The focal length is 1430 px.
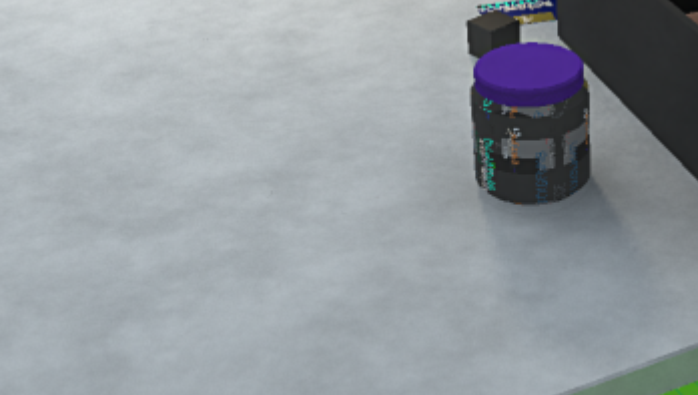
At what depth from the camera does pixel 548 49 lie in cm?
105.5

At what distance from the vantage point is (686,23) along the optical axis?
1.02 metres

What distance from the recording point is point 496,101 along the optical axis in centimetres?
101.7

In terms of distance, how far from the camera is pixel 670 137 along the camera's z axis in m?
1.09

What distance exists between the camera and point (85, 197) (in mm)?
1128
